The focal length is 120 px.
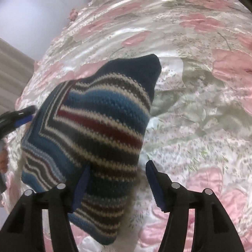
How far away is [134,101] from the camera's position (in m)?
0.134

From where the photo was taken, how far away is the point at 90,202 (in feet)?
0.394

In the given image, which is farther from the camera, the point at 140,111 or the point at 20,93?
the point at 20,93

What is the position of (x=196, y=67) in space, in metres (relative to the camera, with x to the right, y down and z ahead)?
(0.140, -0.115, 0.185)

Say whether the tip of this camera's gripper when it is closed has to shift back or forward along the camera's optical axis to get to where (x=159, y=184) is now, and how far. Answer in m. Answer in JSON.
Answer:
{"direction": "back", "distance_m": 0.048}

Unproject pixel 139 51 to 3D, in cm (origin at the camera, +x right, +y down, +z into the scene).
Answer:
(3.6, -18.1, 24.6)

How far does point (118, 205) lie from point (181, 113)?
0.539 ft

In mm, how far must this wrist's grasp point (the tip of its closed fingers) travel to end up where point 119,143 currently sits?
24

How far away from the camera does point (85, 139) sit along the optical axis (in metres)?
0.130

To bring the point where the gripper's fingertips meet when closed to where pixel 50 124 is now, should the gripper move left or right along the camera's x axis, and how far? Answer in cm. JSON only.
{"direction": "left", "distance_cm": 13.8}

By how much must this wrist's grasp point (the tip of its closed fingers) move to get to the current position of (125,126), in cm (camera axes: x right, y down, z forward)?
(0.7, -4.3, 0.2)

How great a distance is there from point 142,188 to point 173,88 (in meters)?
0.174

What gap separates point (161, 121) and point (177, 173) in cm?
8.7

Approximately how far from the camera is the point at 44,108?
224 mm

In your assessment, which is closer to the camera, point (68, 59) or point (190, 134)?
point (190, 134)

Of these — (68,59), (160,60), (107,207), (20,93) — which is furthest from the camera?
(20,93)

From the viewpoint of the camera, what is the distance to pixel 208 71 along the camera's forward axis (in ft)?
0.570

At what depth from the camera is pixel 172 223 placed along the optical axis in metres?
0.042

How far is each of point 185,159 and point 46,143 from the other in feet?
0.806

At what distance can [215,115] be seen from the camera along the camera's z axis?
0.513ft

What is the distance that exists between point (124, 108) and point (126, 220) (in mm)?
175

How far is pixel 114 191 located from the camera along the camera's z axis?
12.6cm

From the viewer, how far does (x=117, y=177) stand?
5.02 inches

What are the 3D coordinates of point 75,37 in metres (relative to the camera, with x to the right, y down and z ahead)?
(-0.239, -0.443, 0.432)

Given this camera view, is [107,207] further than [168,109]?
No

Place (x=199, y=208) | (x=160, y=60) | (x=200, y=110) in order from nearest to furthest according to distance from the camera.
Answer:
(x=199, y=208)
(x=200, y=110)
(x=160, y=60)

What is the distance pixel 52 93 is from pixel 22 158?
27.1cm
